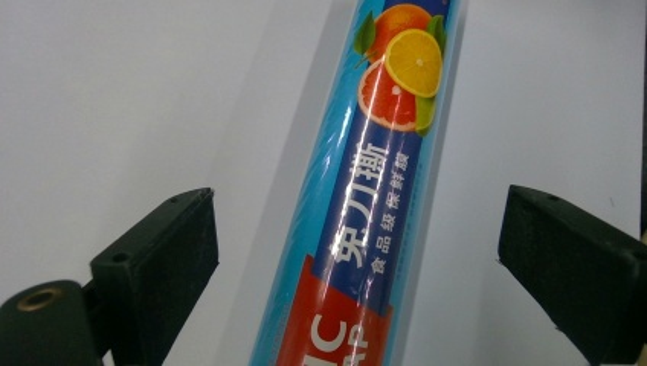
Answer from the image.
the spot at pixel (574, 28) or the roll at (366, 206) in front: The roll at (366, 206)
the spot at pixel (342, 253) z-depth: 0.13 m
the spot at pixel (591, 87) camera distance: 0.19 m
the spot at pixel (487, 125) range from camera: 0.19 m
range to the spot at pixel (572, 333): 0.07 m
measured depth of the spot at pixel (548, 84): 0.19 m
distance from camera to the spot at pixel (165, 98): 0.23 m
